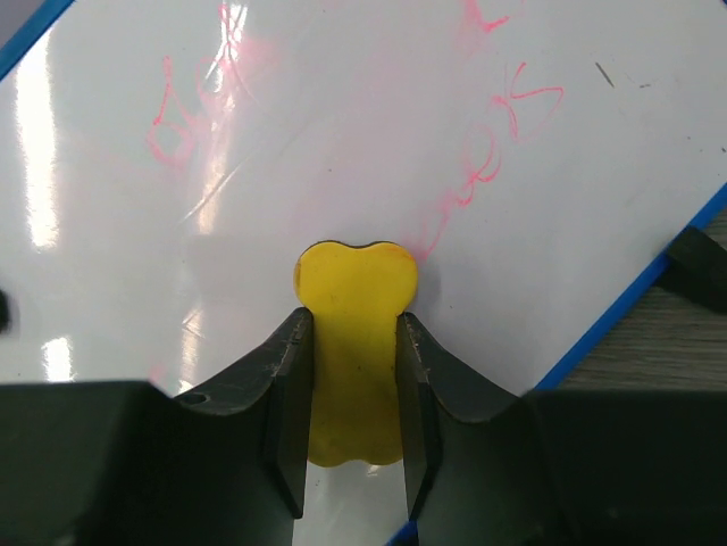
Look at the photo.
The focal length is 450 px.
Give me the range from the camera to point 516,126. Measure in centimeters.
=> 15.2 centimeters
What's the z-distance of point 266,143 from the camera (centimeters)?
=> 15.0 centimeters
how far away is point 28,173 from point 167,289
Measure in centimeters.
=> 5.8 centimeters
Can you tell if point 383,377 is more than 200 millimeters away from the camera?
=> nope
